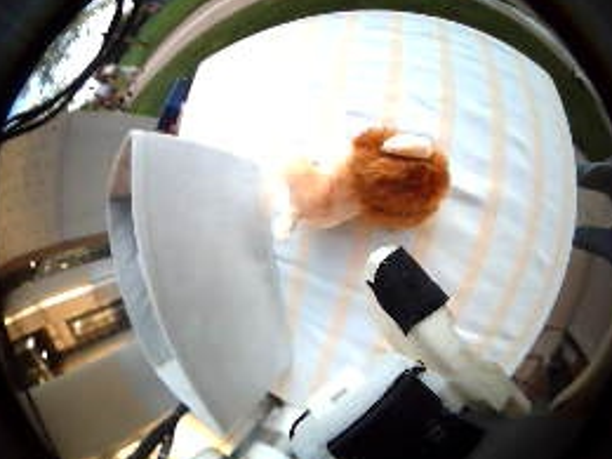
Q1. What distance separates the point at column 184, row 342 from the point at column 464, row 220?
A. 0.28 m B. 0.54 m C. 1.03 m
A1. A. 0.28 m

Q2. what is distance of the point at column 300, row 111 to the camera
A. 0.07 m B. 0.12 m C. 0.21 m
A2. C. 0.21 m

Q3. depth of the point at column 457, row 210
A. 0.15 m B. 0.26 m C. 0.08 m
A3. A. 0.15 m

